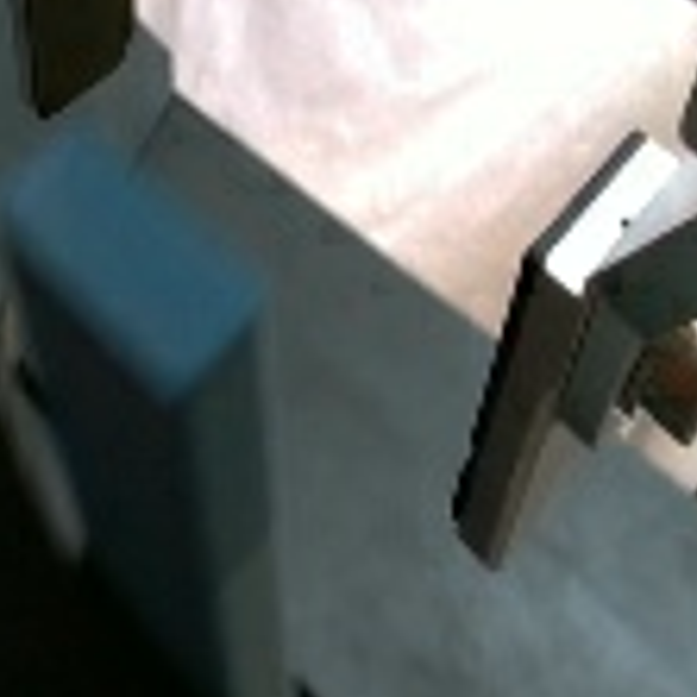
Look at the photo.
Input: what depth is the surface at (291, 467) at
Tell me briefly.
Output: 18.0 inches or so.
Input: Distance of the surface at (329, 593) from the lens? Tell me briefly.
Output: About 16.4 inches from the camera.
Input: Can you tell how far the surface at (34, 323) is from the camera? Tell me briefly.
Output: 5.1 inches, roughly.
